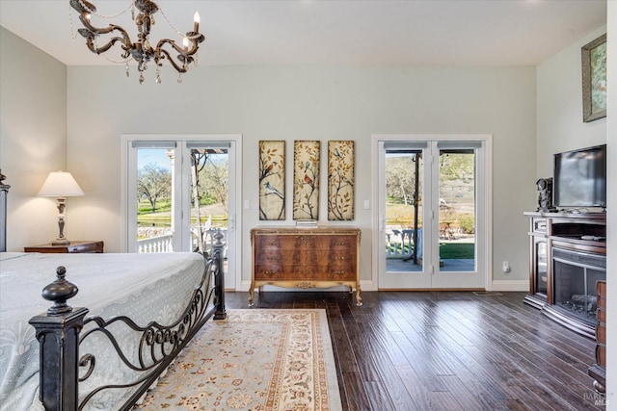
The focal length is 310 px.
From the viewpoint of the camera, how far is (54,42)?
144 inches

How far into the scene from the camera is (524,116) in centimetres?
427

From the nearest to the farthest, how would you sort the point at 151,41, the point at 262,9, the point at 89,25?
the point at 89,25
the point at 262,9
the point at 151,41

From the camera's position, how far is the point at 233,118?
14.0 feet

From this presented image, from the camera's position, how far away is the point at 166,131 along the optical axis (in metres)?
4.28

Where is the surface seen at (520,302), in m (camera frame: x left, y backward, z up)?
(-2.62, -3.80, -1.20)

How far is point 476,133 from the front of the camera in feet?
14.0

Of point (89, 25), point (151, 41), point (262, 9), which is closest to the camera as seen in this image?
point (89, 25)

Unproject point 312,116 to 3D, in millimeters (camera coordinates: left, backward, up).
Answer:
(-60, -4273, 1233)

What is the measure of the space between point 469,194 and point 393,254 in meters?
1.36

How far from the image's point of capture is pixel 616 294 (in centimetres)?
106

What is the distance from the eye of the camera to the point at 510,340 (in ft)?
9.07

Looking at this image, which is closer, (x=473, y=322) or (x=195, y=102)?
(x=473, y=322)

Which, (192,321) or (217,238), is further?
(217,238)

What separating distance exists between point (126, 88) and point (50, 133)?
1.11 meters

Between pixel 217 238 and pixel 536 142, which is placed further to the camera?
pixel 536 142

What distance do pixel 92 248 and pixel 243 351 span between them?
2723 mm

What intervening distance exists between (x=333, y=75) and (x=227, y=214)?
243 centimetres

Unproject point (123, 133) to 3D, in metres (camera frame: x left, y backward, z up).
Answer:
(2.57, -4.27, 1.00)

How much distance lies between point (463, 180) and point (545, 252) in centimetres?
131

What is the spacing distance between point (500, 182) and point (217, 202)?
13.0 feet

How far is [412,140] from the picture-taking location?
14.1 feet

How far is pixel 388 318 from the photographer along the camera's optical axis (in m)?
3.29
